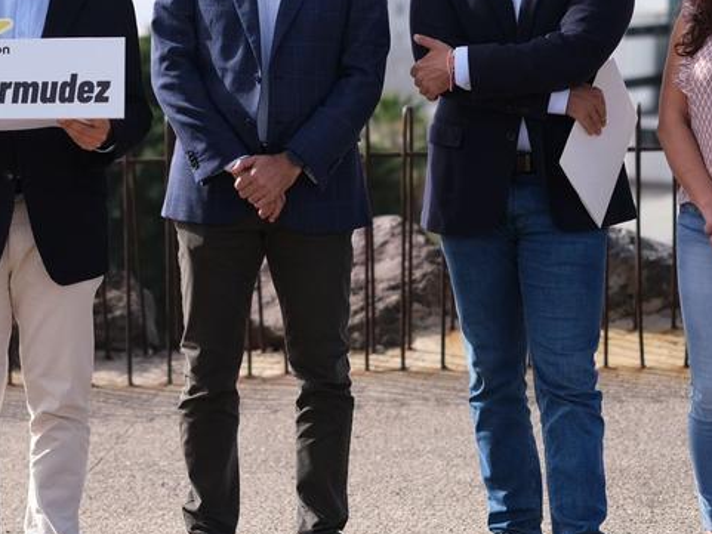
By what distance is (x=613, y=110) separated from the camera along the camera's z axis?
18.2 ft

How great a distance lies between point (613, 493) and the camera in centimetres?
702

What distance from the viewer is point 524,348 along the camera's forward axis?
5.65 m

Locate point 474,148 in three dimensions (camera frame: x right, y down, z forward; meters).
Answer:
(0.35, -0.35, 5.46)

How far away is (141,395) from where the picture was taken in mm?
8788

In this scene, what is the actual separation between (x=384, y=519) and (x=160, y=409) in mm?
2165

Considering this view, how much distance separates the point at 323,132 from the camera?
17.6ft

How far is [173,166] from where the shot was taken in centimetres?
556

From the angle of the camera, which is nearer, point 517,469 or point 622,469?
point 517,469

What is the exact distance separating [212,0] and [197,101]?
1.05 feet

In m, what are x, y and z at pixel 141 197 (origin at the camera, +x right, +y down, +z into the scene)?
(-4.05, -1.31, 34.21)

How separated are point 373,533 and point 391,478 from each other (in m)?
0.82

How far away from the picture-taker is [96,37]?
4957 millimetres

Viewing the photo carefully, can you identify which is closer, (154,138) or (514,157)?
(514,157)

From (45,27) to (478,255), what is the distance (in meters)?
1.47

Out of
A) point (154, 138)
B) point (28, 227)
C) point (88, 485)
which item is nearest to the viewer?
point (28, 227)

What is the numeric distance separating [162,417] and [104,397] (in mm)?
548

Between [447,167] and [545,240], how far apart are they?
36cm

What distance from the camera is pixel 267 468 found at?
739 cm

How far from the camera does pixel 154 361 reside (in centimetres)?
996

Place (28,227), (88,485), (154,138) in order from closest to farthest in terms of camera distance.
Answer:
(28,227), (88,485), (154,138)

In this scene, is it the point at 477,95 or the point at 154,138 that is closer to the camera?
the point at 477,95

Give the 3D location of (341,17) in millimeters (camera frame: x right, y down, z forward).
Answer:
(-44, -754, 5481)
